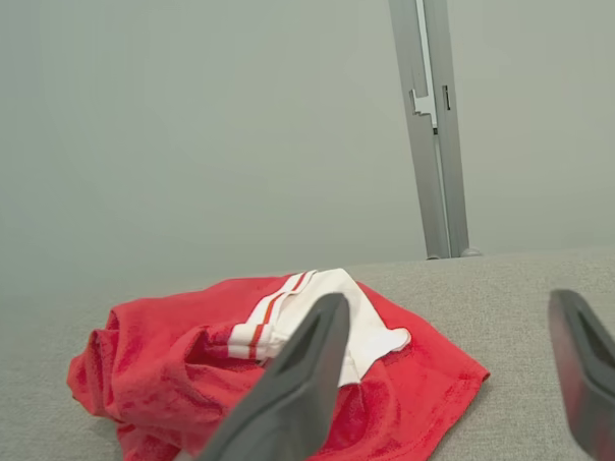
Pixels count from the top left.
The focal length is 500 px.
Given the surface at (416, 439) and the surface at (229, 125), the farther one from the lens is the surface at (229, 125).
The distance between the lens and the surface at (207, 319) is 0.294 meters.
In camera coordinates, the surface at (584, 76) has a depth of 0.601 meters.
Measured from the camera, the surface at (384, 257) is 0.773 meters away.
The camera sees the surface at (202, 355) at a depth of 0.253 meters.
